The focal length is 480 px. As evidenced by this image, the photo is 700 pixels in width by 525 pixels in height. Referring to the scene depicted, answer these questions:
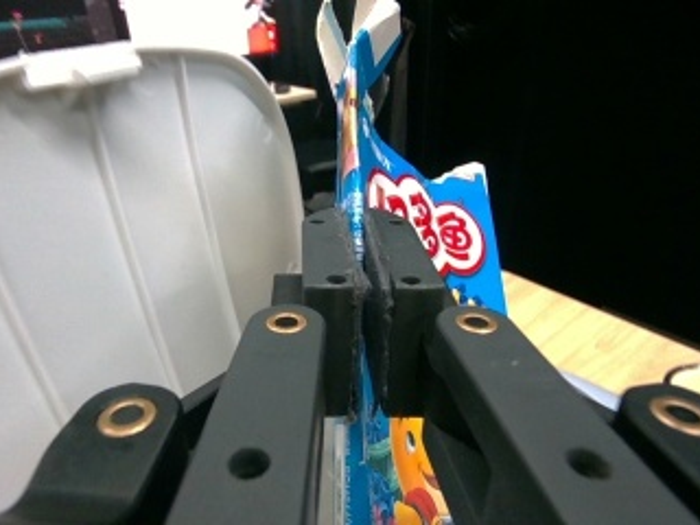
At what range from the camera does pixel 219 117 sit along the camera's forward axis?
136mm

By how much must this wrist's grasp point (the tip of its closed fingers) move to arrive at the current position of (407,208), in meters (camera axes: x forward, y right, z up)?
(0.052, 0.017, 0.020)

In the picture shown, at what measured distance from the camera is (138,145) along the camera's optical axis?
0.110m

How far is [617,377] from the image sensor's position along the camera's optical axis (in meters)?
0.535

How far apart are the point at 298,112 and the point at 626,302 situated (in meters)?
1.579

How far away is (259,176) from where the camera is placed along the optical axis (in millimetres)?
162

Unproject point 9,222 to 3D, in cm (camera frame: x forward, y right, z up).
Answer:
(8.5, -6.4, 0.8)

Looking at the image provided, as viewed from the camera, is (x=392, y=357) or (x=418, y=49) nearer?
(x=392, y=357)

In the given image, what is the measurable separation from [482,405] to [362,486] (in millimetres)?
41

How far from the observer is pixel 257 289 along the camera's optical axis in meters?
0.172

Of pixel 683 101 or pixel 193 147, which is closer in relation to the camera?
pixel 193 147

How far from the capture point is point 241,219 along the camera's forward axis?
15.7 centimetres

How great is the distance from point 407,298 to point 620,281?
1279 millimetres

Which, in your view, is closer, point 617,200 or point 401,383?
point 401,383

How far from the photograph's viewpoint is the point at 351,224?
114mm

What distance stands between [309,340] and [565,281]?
136.9cm

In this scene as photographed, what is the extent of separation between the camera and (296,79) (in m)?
2.165

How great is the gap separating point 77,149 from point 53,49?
1755 mm

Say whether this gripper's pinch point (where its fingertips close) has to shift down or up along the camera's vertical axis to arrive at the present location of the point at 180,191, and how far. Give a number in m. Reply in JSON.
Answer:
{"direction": "up", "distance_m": 0.021}

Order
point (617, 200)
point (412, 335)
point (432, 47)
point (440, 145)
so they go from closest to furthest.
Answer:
point (412, 335), point (617, 200), point (432, 47), point (440, 145)

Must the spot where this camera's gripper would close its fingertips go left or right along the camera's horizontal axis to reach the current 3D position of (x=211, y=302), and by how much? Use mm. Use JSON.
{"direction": "left", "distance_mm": 46}

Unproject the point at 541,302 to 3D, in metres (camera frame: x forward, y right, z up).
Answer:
(0.661, 0.258, -0.055)

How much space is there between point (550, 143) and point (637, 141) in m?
0.207

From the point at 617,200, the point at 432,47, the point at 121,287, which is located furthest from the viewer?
the point at 432,47

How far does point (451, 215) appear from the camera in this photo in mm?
168

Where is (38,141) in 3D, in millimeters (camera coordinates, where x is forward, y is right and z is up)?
(88, -60, 24)

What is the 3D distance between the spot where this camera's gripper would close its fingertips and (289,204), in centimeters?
8.4
